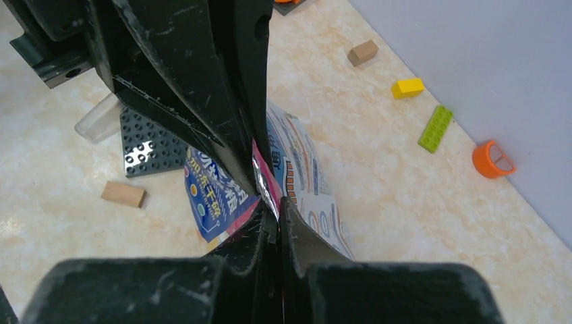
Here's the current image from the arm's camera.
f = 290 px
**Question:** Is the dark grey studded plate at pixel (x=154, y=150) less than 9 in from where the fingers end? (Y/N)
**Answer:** N.

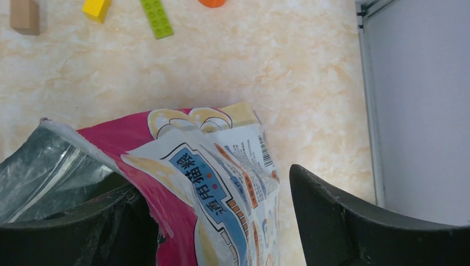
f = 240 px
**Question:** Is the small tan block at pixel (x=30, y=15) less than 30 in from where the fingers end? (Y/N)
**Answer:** Y.

